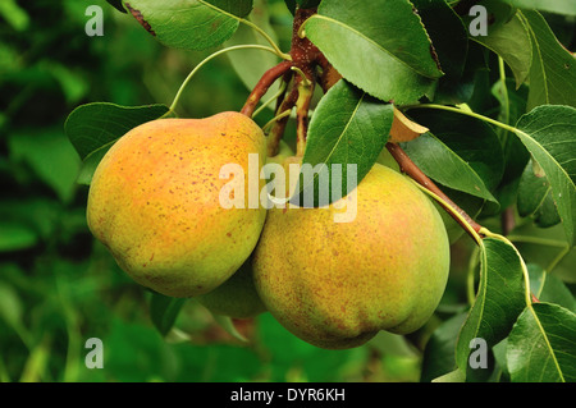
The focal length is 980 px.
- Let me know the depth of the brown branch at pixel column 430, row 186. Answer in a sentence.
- The brown branch at pixel column 430, row 186 is at a depth of 15.8 in.
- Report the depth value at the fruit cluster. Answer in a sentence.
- The fruit cluster sits 15.4 in from the camera.
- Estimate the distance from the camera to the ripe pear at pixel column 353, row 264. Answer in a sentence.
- The depth of the ripe pear at pixel column 353, row 264 is 14.4 in.
